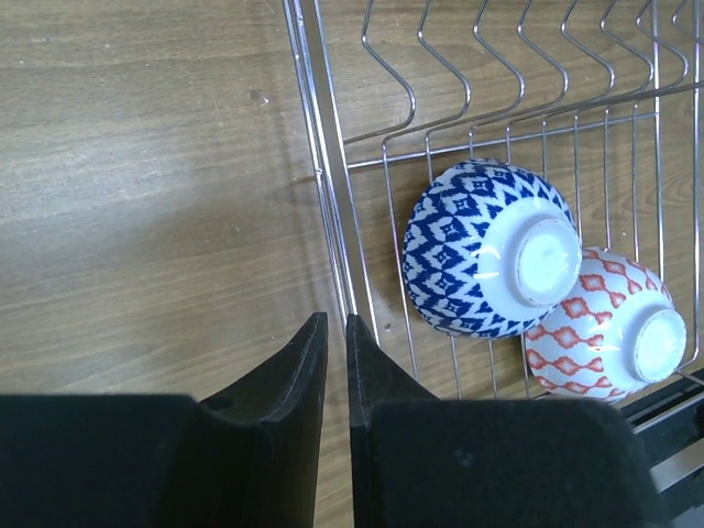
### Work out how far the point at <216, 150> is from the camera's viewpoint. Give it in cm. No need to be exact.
24 centimeters

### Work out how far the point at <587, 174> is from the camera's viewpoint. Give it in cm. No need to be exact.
34 centimeters

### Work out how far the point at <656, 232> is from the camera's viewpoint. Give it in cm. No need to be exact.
38 centimeters

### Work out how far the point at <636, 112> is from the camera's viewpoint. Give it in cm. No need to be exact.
36 centimeters

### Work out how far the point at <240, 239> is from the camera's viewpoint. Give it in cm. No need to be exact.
25 centimeters

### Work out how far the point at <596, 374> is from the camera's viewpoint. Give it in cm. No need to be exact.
28 centimeters

